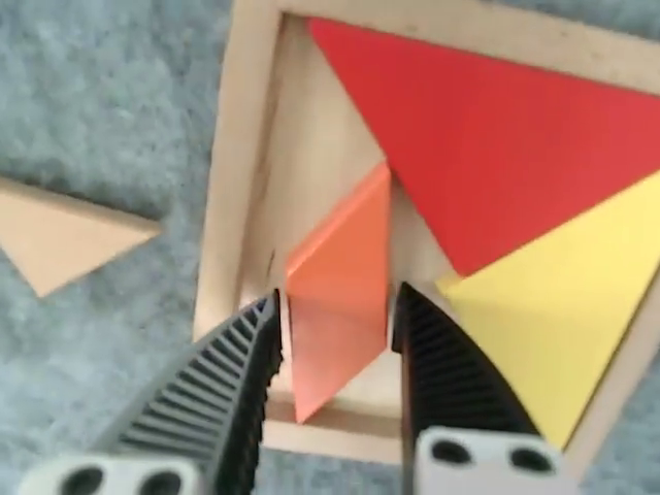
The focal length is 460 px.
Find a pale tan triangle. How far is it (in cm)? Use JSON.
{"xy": [56, 236], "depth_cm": 11.3}
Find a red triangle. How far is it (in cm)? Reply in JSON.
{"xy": [502, 149], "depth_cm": 10.9}
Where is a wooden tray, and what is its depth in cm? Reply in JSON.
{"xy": [292, 133], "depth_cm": 11.3}
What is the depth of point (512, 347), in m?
0.131
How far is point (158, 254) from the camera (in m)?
0.124
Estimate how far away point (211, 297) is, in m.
0.125
